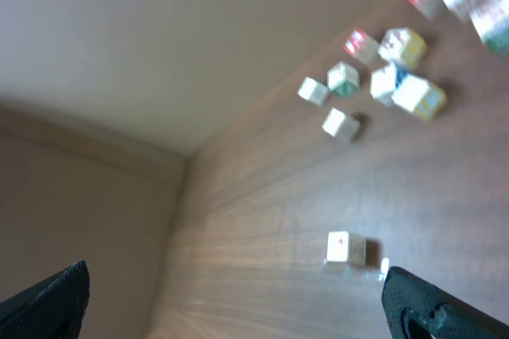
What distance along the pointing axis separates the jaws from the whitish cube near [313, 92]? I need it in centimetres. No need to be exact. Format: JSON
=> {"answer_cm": 42}
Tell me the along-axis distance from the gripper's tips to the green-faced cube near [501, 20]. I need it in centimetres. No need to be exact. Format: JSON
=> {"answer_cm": 22}
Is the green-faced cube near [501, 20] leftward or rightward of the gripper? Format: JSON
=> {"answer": "right"}
